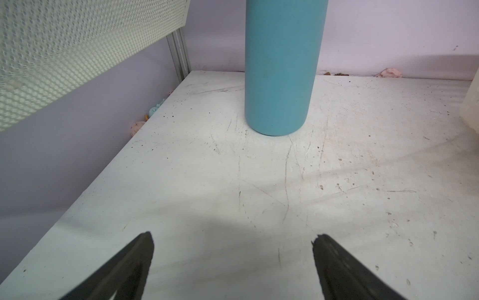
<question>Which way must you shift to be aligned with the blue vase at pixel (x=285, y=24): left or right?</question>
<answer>Right</answer>
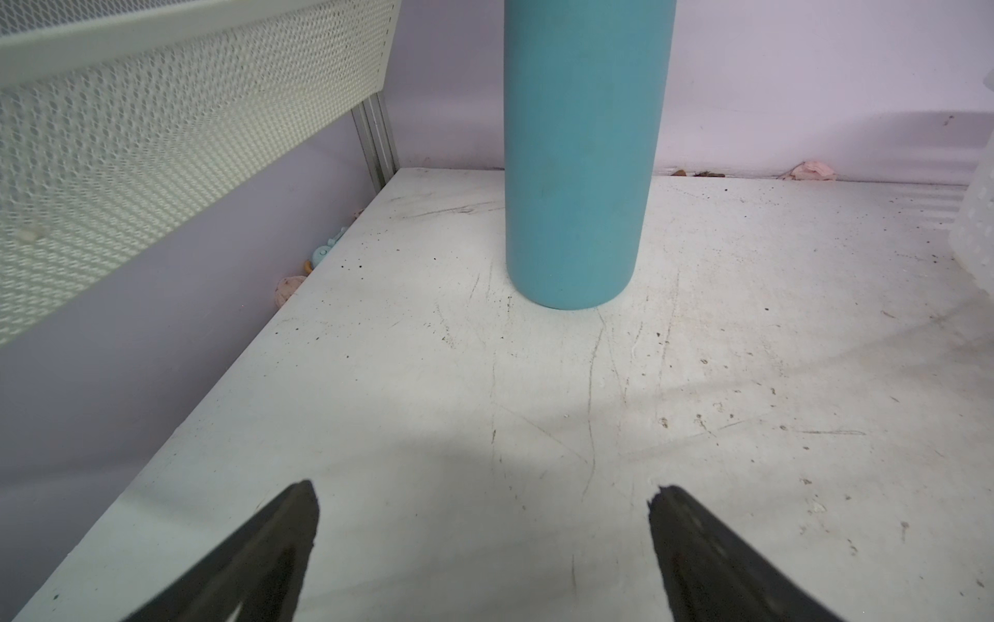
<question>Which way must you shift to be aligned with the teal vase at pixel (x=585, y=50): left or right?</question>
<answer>Right</answer>
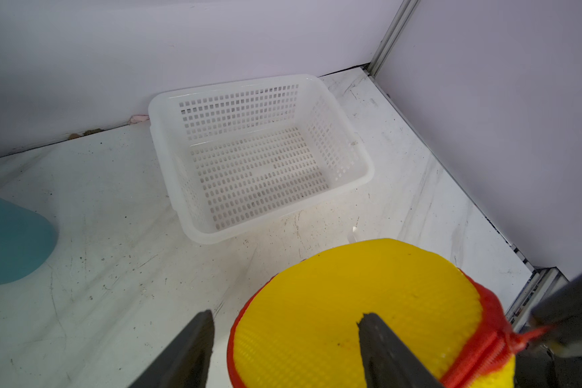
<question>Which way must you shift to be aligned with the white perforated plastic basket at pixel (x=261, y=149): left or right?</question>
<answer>Left</answer>
